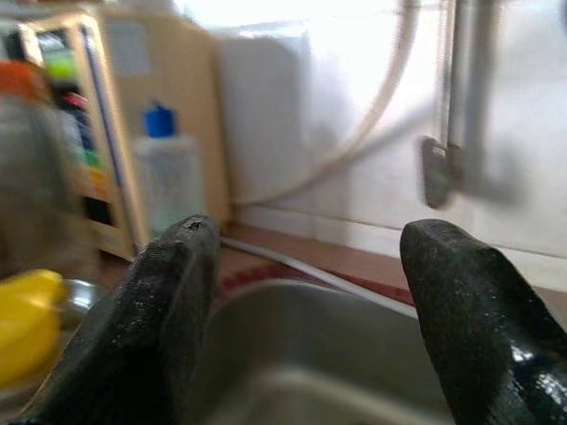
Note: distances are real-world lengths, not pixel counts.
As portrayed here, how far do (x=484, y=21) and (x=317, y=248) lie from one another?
0.308 m

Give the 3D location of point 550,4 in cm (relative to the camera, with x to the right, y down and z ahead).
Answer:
(22.6, -17.7, 32.7)

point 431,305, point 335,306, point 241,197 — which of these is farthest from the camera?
point 241,197

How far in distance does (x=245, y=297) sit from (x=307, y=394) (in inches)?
5.72

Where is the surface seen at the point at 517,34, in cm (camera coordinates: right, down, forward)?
(20.9, -16.0, 34.3)

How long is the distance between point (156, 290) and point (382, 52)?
0.407 meters

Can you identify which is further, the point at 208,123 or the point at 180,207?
the point at 208,123

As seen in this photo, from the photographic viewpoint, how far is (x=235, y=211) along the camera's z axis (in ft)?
1.912

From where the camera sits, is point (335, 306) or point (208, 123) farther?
point (208, 123)

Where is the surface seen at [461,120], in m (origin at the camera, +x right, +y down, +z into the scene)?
(0.174, -0.091, 0.377)

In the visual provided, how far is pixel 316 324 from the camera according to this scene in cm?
45.6

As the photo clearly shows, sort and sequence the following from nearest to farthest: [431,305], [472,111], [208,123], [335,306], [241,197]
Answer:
1. [431,305]
2. [472,111]
3. [335,306]
4. [208,123]
5. [241,197]

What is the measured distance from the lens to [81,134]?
41.8 cm

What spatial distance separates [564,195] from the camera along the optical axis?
0.370 m

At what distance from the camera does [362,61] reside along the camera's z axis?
1.374 ft

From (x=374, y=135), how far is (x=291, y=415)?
1.121ft

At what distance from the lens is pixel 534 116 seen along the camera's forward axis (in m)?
0.359

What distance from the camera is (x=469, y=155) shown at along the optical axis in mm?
396

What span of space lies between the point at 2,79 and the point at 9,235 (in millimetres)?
181

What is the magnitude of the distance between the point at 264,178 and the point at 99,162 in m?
0.214

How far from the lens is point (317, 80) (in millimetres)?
454

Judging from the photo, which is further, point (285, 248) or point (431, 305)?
point (285, 248)

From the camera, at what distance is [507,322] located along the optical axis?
0.060 meters
